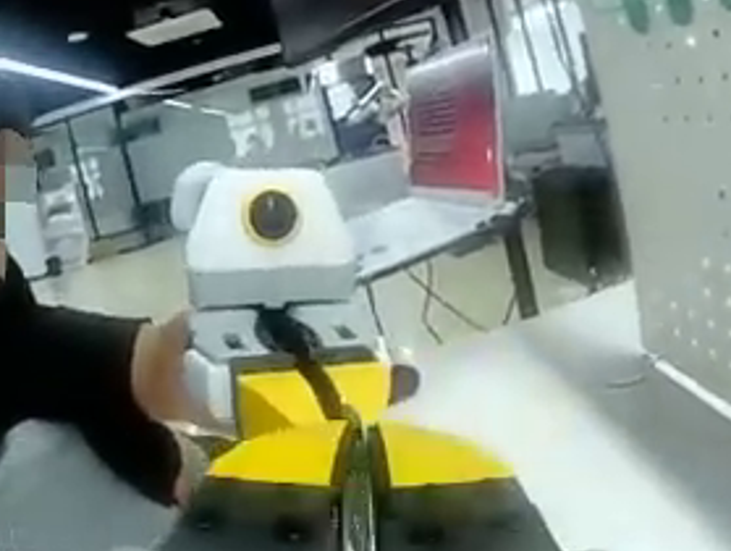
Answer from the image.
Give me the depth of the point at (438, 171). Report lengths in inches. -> It's 36.1in away.
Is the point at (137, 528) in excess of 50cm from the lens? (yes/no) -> No
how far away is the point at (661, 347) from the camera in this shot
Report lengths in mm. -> 452mm from the camera.
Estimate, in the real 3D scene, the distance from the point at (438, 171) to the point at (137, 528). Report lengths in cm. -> Straight line: 74.4cm.
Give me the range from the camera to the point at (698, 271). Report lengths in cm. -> I'd estimate 36.3cm.
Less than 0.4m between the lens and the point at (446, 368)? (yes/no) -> No
